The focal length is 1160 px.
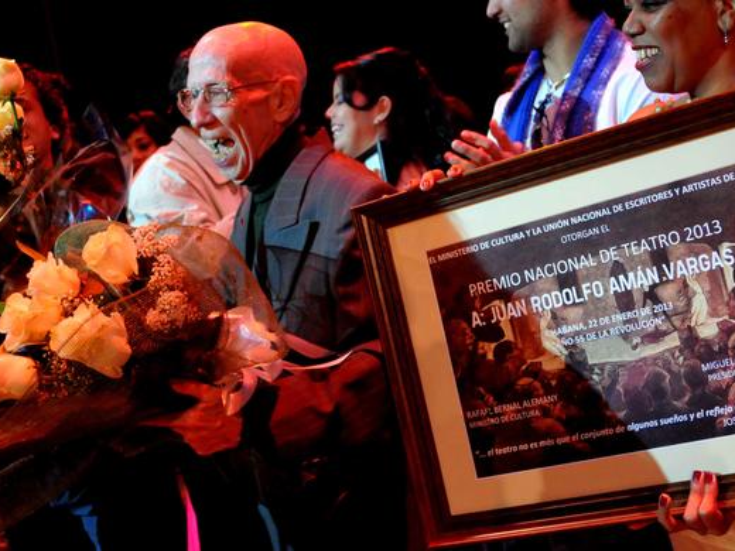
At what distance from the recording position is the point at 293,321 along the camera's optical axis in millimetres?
2510

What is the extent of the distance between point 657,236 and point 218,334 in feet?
2.41

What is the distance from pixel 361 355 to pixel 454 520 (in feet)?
1.59

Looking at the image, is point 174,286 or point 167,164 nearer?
point 174,286

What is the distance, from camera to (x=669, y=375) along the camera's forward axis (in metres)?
1.76

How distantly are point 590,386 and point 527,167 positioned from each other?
1.20ft

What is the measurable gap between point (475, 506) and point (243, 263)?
0.60 meters

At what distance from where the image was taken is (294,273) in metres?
2.57

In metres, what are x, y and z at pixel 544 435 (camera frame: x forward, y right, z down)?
(1.87, 0.29, 0.26)

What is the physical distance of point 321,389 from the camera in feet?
7.24

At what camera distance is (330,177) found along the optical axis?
2675mm

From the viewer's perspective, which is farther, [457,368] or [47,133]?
[47,133]

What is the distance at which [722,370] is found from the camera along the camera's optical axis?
1722mm

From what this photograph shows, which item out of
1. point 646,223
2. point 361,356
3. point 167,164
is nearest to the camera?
point 646,223

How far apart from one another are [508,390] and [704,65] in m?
0.80

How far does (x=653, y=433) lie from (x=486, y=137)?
76 cm

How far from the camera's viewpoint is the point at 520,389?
6.19 ft

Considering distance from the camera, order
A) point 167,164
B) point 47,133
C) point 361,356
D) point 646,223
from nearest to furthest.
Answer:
point 646,223
point 361,356
point 47,133
point 167,164

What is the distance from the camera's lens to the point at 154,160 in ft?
13.1

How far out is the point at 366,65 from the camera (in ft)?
12.8

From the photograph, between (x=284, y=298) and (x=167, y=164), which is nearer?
(x=284, y=298)

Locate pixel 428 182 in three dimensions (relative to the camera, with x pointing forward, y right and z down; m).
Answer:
(1.97, 0.10, -0.16)

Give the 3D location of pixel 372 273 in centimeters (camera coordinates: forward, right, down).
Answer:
(202, 1, 0)
